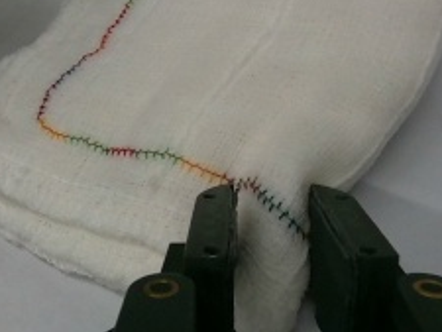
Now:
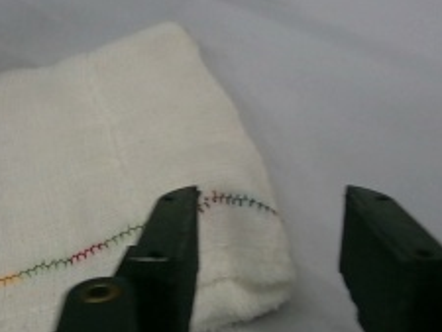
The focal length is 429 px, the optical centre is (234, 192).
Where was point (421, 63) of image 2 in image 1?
out of view
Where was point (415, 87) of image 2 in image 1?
out of view
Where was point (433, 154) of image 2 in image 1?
out of view
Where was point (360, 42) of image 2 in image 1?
out of view
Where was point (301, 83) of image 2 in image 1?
out of view
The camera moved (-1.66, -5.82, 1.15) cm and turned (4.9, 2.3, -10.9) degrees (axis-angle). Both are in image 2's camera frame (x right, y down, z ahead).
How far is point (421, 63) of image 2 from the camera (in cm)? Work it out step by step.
Same point in image 1: out of view, so can't triangulate
Depth by eye ≈ 18.3 cm
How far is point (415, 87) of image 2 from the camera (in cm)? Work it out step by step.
Same point in image 1: out of view, so can't triangulate
Depth by eye ≈ 17.6 cm
